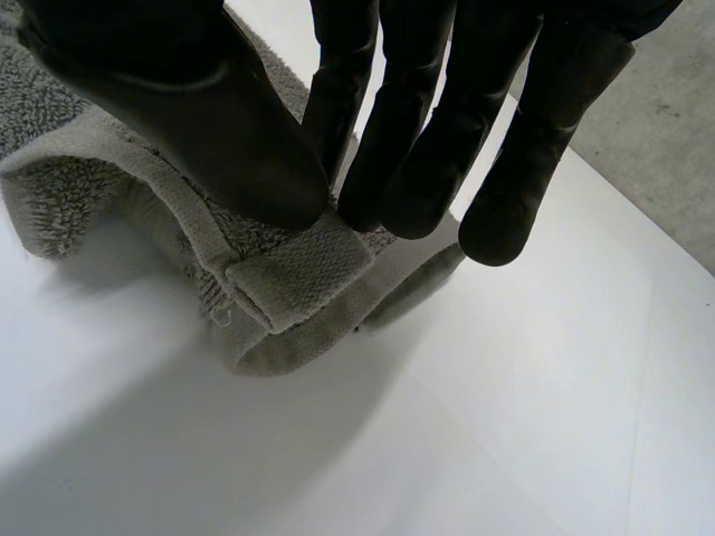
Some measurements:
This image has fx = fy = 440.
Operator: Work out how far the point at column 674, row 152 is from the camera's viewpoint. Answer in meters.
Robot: The point at column 674, row 152 lies at roughly 0.568 meters from the camera.
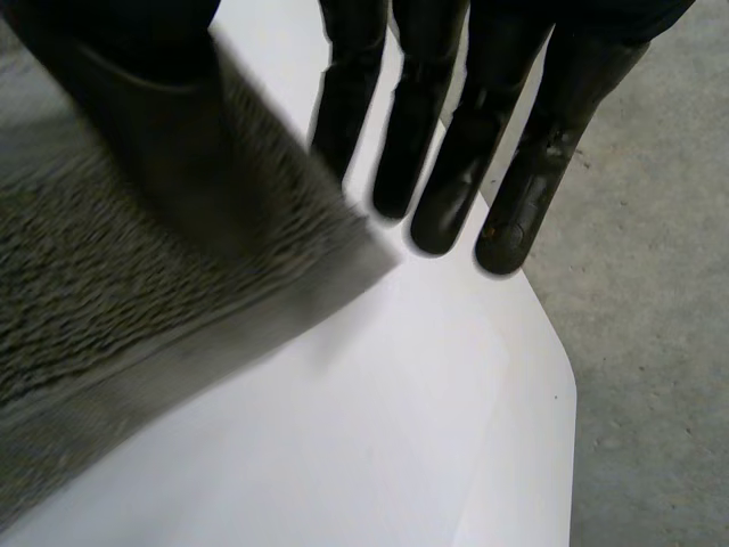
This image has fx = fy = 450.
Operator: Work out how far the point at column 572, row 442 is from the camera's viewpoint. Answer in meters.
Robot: The point at column 572, row 442 lies at roughly 0.434 meters from the camera.
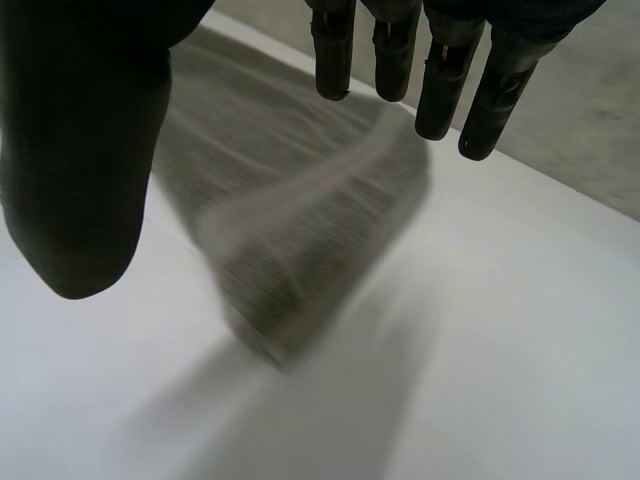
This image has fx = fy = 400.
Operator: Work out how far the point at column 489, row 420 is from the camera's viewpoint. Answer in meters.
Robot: The point at column 489, row 420 lies at roughly 0.206 meters from the camera.
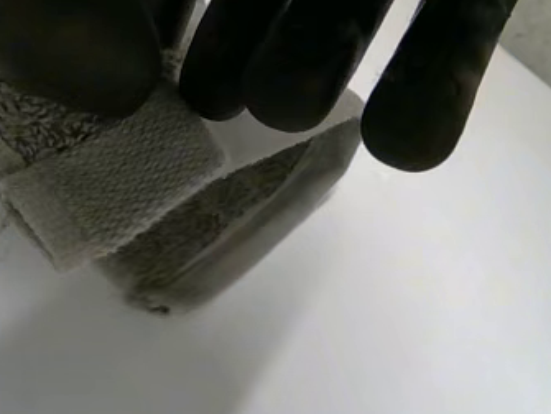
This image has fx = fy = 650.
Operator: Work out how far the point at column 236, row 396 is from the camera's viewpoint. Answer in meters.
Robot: The point at column 236, row 396 lies at roughly 0.229 meters from the camera.
